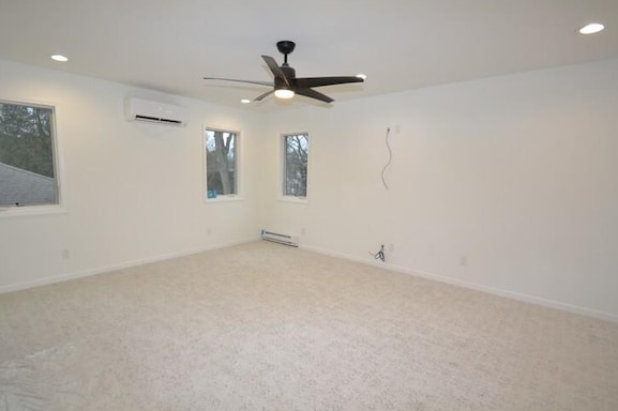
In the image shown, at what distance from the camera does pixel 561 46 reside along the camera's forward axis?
273 centimetres

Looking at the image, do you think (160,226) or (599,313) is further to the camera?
(160,226)

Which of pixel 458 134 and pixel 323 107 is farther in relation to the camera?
pixel 323 107

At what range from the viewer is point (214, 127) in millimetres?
5276

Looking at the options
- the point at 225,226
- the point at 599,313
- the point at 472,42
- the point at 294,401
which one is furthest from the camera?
the point at 225,226

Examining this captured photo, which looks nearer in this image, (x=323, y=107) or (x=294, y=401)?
(x=294, y=401)

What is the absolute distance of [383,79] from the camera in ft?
12.4

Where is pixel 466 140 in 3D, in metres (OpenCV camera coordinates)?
(1.94, -0.80, 3.87)

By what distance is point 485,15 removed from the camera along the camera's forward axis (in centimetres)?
220

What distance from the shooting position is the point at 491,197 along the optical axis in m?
3.73

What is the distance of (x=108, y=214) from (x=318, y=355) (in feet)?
11.2

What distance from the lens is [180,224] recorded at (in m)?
4.92

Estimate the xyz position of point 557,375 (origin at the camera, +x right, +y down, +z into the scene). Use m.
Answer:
(1.78, 1.22, 2.27)

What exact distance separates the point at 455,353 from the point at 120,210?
14.1ft

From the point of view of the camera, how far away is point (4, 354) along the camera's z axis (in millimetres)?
2243

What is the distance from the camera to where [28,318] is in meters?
2.79

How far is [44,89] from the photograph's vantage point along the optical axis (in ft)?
11.4

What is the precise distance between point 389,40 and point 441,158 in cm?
196

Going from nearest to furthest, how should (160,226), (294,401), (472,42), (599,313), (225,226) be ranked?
1. (294,401)
2. (472,42)
3. (599,313)
4. (160,226)
5. (225,226)

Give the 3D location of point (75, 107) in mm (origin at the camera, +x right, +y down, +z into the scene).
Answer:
(-2882, -1208, 3706)

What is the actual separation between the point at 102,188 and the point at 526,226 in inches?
206

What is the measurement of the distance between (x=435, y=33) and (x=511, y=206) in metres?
2.21

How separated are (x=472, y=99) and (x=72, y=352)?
4.74 metres
